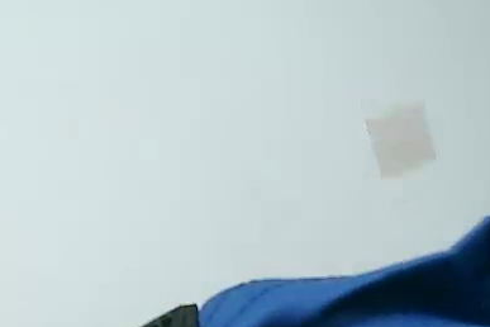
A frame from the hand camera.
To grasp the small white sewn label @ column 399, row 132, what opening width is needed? 2.1 in
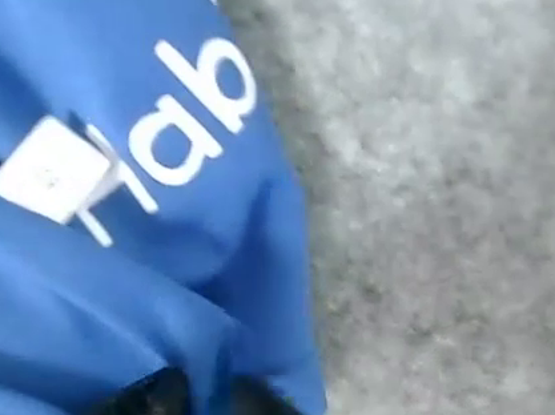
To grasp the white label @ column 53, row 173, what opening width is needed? 0.7 in
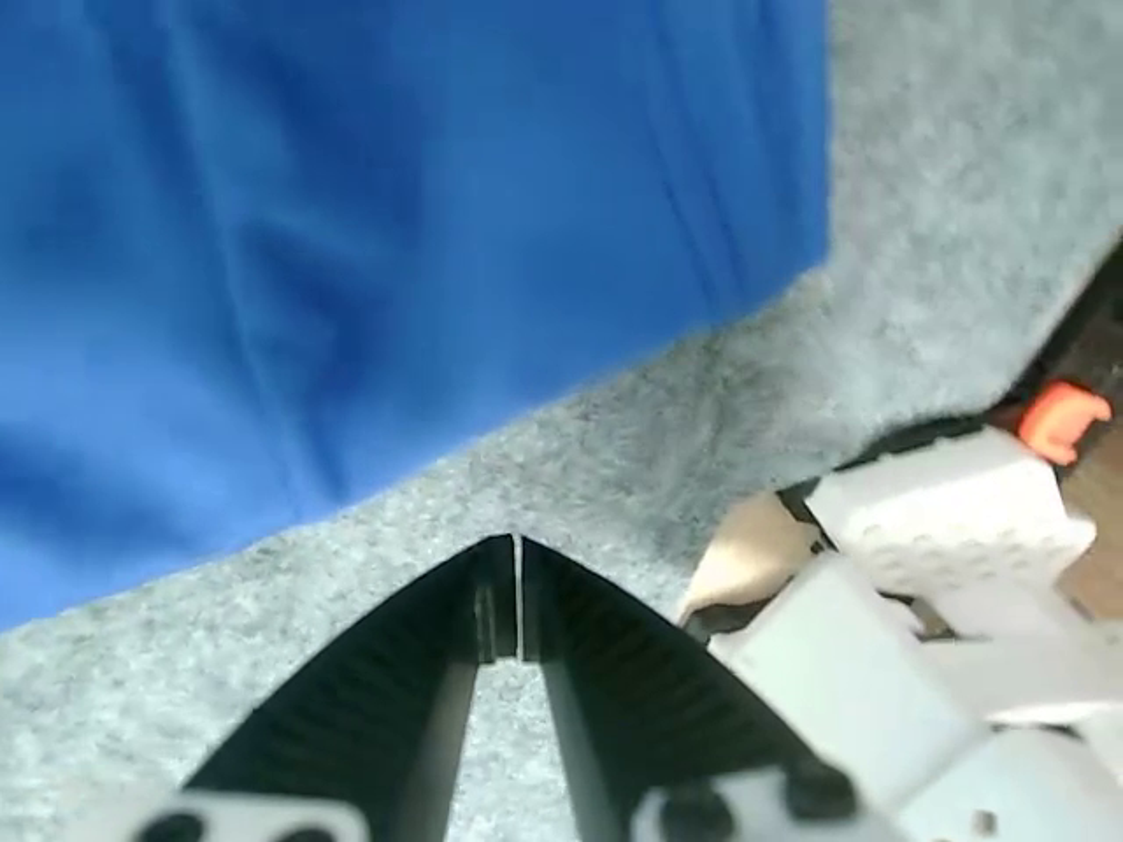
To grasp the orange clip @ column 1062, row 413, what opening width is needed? 0.7 in
